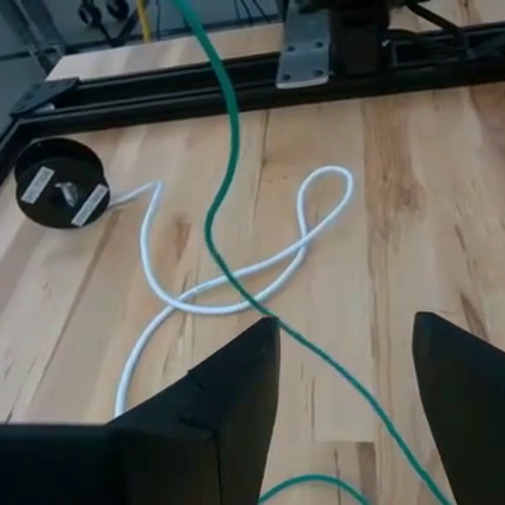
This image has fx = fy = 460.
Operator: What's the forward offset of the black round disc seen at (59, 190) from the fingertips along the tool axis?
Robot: 10 inches
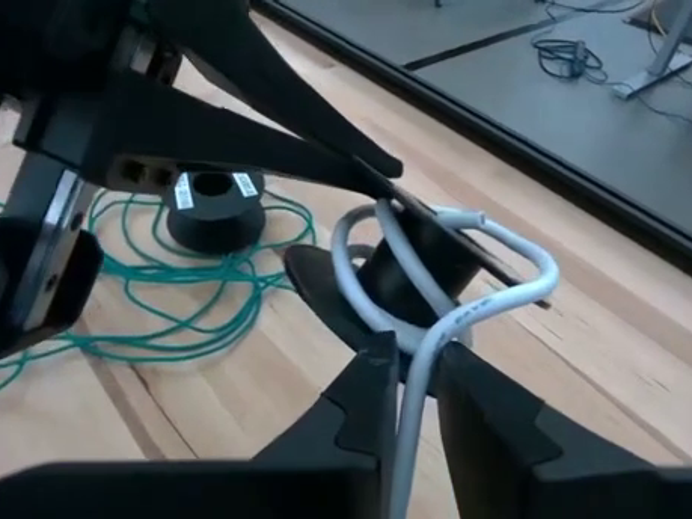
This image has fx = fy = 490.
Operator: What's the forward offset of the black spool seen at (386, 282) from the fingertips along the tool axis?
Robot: 1 inch
